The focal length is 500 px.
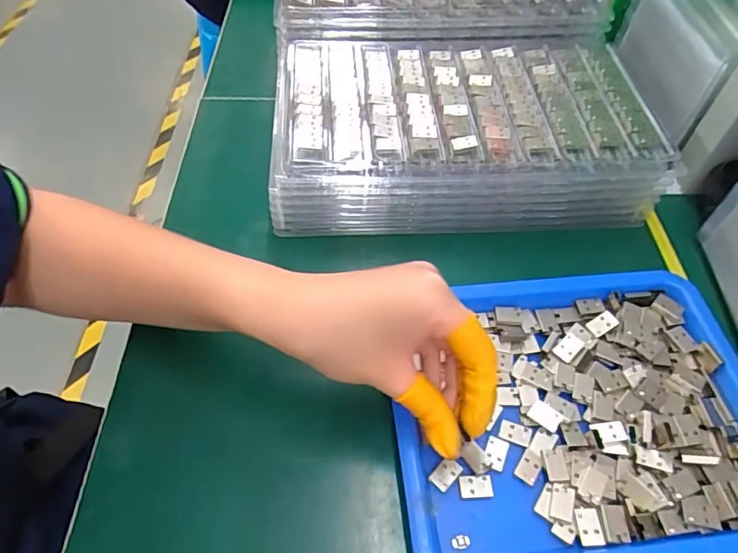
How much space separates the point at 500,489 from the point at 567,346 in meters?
0.102

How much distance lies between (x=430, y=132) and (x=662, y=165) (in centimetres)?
17.2

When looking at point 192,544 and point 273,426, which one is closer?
point 192,544

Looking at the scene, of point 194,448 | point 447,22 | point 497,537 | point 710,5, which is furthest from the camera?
point 710,5

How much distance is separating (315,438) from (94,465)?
127 millimetres

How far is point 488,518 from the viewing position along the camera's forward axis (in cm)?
27.6

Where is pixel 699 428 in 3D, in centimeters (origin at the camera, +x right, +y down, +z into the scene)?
(19.3, 8.9, 29.5)

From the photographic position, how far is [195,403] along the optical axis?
329mm

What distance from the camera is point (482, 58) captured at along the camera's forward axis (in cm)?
42.7

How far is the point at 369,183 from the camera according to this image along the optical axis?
35.5cm

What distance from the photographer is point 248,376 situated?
351 mm

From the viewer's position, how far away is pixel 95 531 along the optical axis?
0.880 ft

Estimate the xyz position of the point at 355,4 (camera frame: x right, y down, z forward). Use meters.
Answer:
(-0.011, -0.231, 0.429)

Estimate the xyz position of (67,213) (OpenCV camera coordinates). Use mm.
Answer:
(-184, -39, 308)

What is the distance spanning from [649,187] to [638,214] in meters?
0.026

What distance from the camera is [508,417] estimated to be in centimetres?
30.7

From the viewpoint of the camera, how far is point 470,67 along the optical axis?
1.390 feet

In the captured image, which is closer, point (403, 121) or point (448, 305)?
point (448, 305)

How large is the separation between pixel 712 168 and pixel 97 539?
0.492 m

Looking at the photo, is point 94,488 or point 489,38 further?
point 489,38

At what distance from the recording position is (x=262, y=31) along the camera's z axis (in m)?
0.638

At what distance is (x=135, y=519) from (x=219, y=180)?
0.359m

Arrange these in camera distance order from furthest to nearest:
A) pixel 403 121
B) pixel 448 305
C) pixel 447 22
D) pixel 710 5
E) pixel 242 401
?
pixel 710 5, pixel 447 22, pixel 403 121, pixel 242 401, pixel 448 305
